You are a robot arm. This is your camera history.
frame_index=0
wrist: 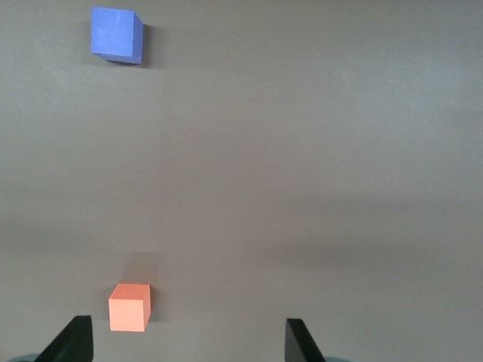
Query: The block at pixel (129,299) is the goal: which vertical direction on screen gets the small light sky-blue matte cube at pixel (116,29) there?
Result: down
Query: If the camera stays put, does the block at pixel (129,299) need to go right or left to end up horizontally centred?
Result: right
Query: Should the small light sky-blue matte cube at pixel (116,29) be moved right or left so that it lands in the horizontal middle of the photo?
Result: right
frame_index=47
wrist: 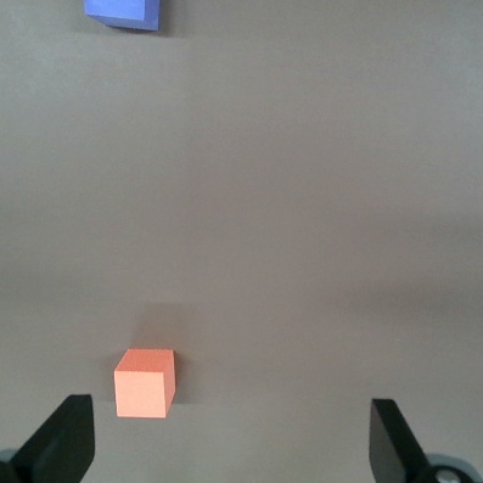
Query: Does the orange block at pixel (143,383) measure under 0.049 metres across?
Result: no
